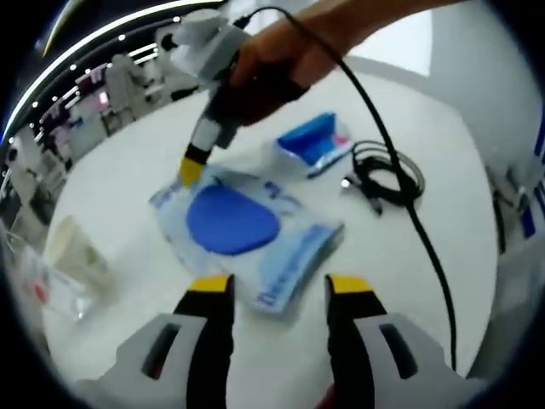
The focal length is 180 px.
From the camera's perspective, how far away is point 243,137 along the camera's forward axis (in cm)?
32.2

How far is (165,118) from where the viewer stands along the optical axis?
0.499m

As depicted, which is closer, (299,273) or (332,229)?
(299,273)

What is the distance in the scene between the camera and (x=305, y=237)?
0.152 metres

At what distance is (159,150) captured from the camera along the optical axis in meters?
0.325

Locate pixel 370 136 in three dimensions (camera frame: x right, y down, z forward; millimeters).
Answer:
(186, -131, 318)

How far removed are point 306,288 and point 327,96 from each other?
0.602 metres

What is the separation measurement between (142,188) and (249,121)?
212mm

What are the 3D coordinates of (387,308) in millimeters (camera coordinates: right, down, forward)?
(94, 91, 114)

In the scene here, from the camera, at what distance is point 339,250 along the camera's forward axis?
0.159 meters

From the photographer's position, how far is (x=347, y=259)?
15.1cm

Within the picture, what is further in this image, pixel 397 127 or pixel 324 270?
pixel 397 127

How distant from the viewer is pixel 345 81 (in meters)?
0.836

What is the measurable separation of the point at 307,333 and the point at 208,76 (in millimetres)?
234

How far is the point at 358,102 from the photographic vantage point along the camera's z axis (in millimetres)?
499

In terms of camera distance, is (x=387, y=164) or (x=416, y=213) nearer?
(x=416, y=213)

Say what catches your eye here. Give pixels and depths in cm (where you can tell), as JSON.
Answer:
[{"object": "paper cup", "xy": [75, 247]}, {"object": "flat blue-and-white wipes pack", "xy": [243, 234], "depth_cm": 16.3}, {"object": "smaller blue-and-white packet", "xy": [313, 141], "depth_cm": 26.1}, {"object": "coiled black cable", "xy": [385, 173]}]

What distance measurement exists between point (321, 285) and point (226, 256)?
8.7cm
